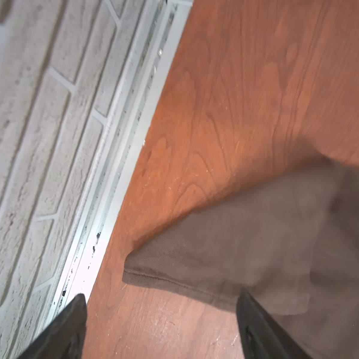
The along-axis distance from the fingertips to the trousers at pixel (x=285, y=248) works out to 124 millimetres.
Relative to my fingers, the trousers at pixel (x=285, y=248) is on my right.
